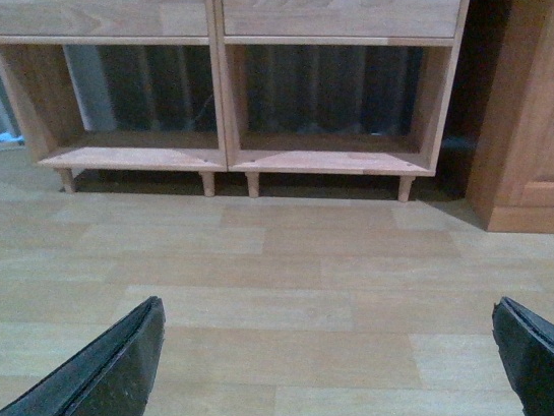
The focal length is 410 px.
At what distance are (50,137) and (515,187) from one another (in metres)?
1.372

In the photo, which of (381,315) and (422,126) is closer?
(381,315)

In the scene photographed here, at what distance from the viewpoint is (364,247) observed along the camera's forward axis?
1.026 m

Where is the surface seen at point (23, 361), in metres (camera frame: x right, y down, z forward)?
(-0.448, 0.273, 0.720)

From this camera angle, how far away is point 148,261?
98.0 cm

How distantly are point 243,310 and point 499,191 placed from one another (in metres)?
0.706

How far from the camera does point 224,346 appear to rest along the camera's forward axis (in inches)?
29.60

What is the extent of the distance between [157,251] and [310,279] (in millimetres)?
393

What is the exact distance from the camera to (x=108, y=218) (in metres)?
1.160

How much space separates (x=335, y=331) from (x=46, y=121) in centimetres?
110.3

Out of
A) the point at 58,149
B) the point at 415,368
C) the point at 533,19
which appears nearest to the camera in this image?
the point at 415,368

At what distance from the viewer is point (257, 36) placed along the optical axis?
3.287ft

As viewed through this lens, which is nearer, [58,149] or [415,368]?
[415,368]

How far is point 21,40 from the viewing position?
3.445 ft

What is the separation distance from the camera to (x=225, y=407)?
2.099 feet

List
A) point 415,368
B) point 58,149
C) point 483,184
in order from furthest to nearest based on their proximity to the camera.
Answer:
point 58,149
point 483,184
point 415,368

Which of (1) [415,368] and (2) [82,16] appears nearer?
(1) [415,368]

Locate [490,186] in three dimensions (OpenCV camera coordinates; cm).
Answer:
(56.5, -5.7, 104.7)

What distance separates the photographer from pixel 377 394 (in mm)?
654

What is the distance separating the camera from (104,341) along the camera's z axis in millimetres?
82

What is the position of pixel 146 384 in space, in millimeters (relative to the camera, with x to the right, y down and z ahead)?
(-29, 40, 91)

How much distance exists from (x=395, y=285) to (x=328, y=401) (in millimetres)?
340

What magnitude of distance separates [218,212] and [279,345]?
0.533m
